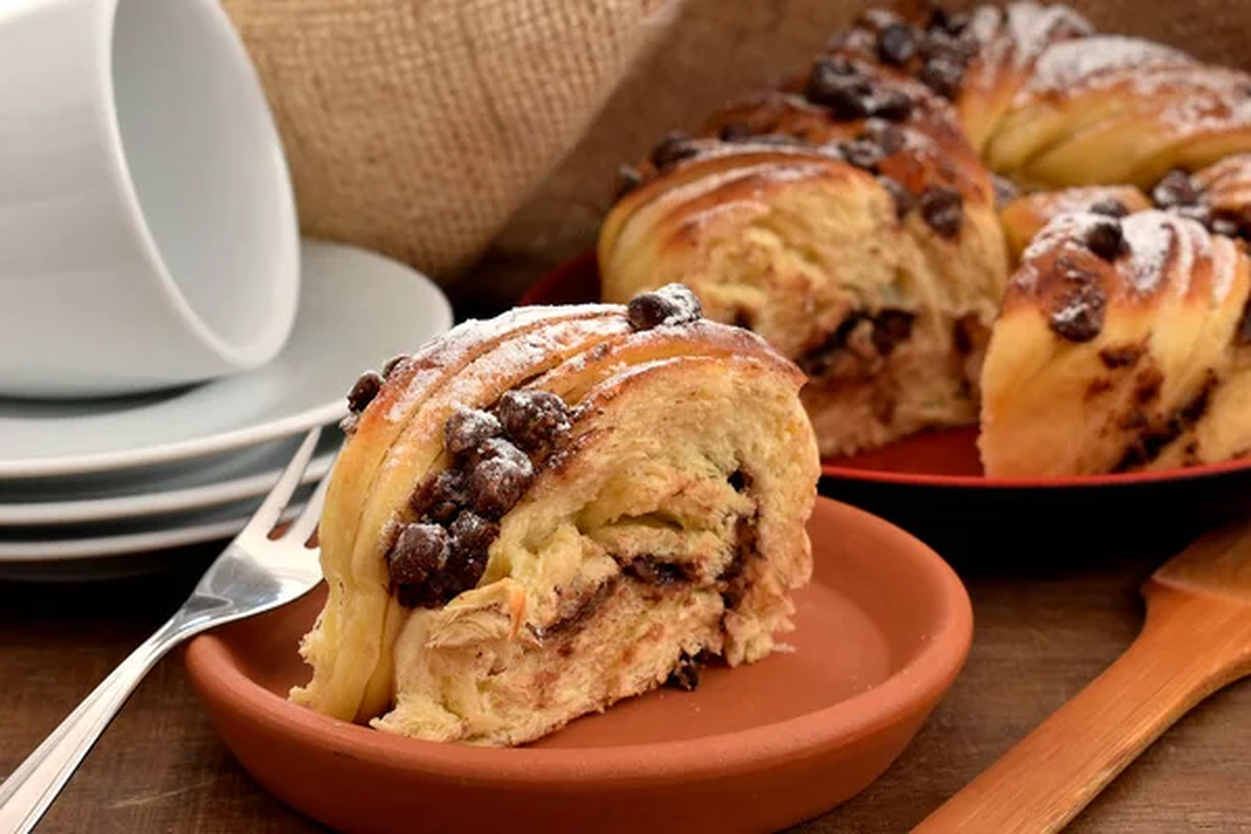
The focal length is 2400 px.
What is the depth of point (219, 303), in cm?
58.1
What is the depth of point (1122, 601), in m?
0.521
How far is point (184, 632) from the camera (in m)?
0.434
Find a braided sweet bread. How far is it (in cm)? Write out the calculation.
Position in the image: (559, 520)
Edge pixels: (292, 695), (801, 382)
Size in the image = sqrt((801 - 292)^2 + (695 - 382)^2) = 598 px
Real size: about 10.8 cm
Distance = focal length * real size / size in the image = 2400 * 10.8 / 598 = 43.3 cm
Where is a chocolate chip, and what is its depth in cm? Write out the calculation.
Position in the image: (664, 307)
Edge pixels: (626, 313), (699, 303)
Size in the image = sqrt((699 - 626)^2 + (313 - 303)^2) = 74 px
Real size: about 1.4 cm
Distance = focal length * real size / size in the image = 2400 * 1.4 / 74 = 45.4 cm
